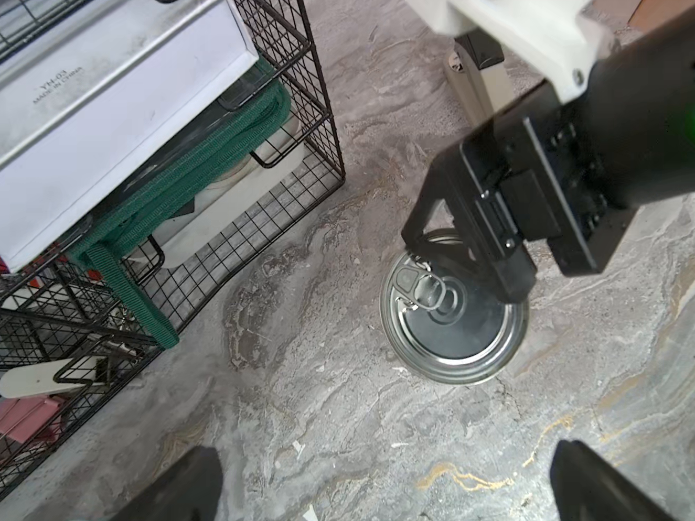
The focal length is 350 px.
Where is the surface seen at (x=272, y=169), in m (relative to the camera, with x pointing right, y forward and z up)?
(-0.063, 0.317, 0.074)

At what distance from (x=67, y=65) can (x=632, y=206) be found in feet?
0.800

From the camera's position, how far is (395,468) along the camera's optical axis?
0.904 ft

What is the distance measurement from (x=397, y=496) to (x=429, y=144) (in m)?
0.290

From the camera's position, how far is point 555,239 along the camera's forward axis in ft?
0.400

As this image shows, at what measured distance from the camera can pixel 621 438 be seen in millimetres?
250

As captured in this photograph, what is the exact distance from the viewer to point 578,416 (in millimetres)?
259

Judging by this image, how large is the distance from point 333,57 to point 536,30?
0.314 metres

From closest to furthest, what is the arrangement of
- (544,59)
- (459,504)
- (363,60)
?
(544,59), (459,504), (363,60)

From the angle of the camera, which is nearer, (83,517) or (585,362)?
(585,362)

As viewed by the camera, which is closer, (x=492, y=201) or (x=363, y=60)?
(x=492, y=201)

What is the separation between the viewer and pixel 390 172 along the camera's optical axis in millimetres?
342

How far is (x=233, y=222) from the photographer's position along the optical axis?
34.9 centimetres

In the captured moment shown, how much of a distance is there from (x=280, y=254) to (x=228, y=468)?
0.169m

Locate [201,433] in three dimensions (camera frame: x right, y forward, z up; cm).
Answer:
(-11.8, 30.9, -13.4)

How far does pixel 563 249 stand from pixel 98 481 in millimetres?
381

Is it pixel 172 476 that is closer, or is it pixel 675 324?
pixel 172 476

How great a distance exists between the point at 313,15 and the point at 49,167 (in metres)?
0.337

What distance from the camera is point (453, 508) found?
0.261m

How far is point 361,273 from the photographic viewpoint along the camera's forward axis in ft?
1.051

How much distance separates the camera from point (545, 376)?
0.889 ft

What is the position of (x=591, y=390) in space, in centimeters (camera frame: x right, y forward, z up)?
(19.5, 26.2, -9.7)

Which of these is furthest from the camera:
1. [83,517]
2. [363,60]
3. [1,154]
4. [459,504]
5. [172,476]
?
[363,60]
